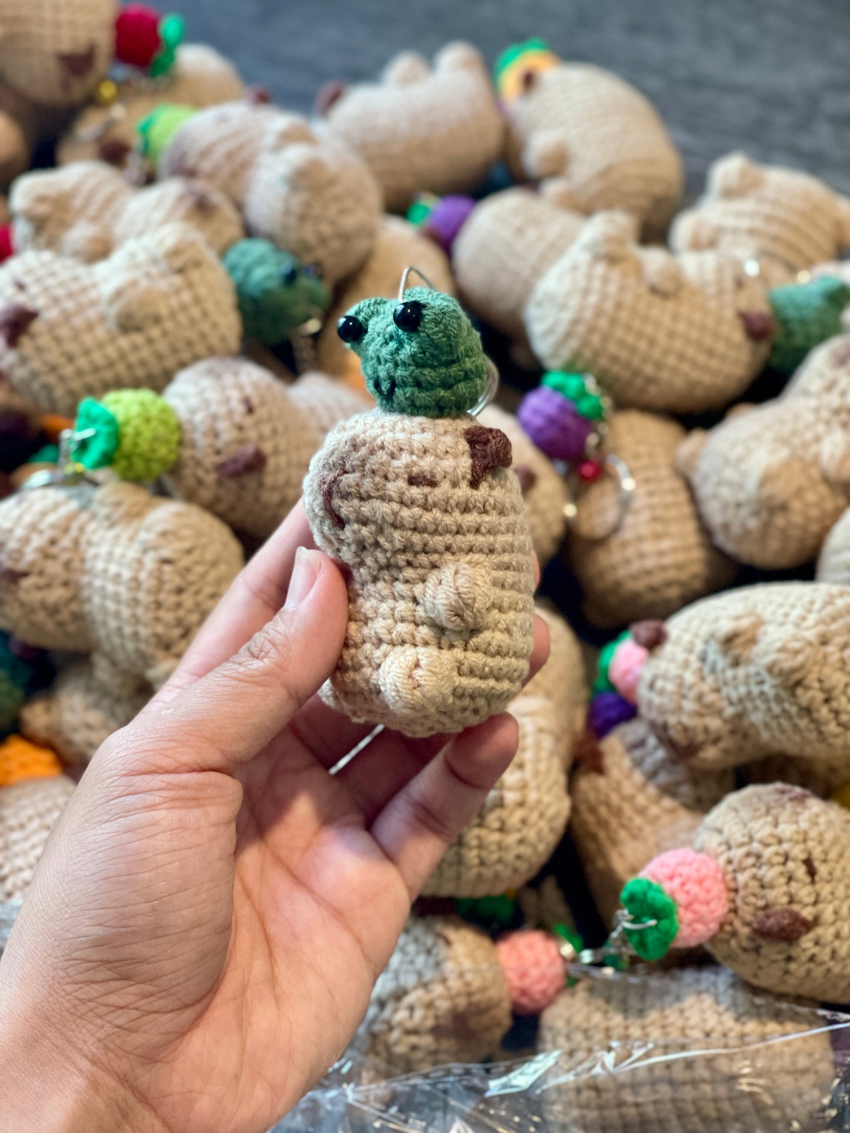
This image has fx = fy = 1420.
Prompt: Give me the direct distance from pixel column 47, row 352 to the green crochet frog charm at column 418, row 353. Give it in inches.
Response: 6.3 inches

Prompt: For this image, is the camera closer to the pink crochet peach at column 692, row 893 or not, when compared with the purple crochet grape at column 555, row 424?
Response: Yes

Prompt: How far into the scene is the silver keychain ring at column 622, row 496, counting from the camera in inches?
Response: 18.8 inches

